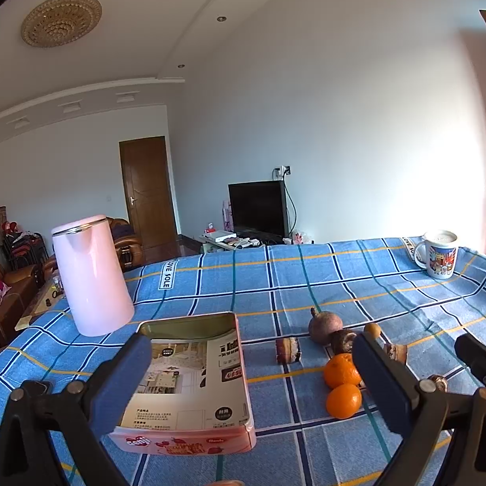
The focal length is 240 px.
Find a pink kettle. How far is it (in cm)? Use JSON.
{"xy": [91, 274], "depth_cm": 36.2}
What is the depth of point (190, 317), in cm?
34.6
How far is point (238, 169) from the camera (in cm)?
236.4
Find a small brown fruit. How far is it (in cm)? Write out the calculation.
Position in the image: (324, 322)
Endpoints: (320, 344), (328, 311)
Size in the image = sqrt((328 - 320)^2 + (344 - 311)^2) = 34 px
True size ≈ 4.6 cm
Distance = focal length * true size / size in the image = 240 * 4.6 / 34 = 32.5 cm
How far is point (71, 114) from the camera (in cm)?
263.9
